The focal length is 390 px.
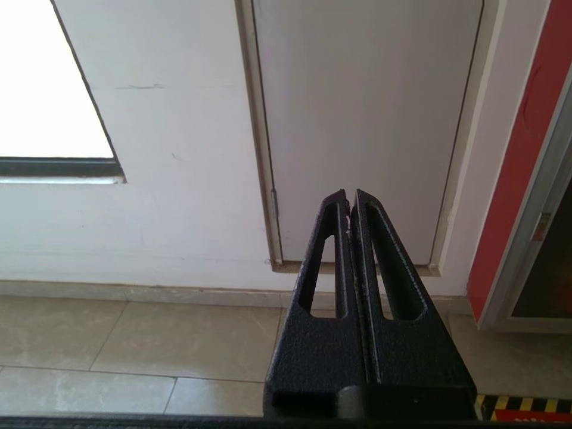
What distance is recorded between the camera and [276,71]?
982 millimetres

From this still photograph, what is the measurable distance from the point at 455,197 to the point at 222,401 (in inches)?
37.49

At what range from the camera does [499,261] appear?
99.7 cm

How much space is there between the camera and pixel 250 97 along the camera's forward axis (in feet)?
3.339

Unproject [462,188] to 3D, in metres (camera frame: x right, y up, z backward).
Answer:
(0.496, 0.073, -1.062)

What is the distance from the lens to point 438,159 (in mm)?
1058

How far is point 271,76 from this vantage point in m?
0.993

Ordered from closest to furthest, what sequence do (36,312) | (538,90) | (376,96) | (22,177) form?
(538,90)
(376,96)
(22,177)
(36,312)

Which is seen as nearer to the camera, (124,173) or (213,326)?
(124,173)

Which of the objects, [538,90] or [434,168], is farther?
[434,168]

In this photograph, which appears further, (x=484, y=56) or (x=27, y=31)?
(x=27, y=31)

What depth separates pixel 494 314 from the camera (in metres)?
1.089

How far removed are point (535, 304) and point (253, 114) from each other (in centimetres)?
94.5

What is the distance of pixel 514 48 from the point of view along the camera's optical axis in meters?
0.824

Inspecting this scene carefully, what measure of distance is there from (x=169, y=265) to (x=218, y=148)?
560mm

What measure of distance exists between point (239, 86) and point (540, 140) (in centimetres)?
70.2

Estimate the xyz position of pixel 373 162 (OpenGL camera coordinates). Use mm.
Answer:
(250, 147, -1096)

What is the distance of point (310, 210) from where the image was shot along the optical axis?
1237 mm

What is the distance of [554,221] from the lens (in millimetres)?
866

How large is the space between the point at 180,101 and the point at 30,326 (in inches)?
44.94

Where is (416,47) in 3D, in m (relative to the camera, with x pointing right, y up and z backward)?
(0.304, 0.389, -0.890)

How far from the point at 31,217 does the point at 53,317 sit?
0.433 m

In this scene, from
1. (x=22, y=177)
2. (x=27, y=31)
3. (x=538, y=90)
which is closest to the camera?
(x=538, y=90)
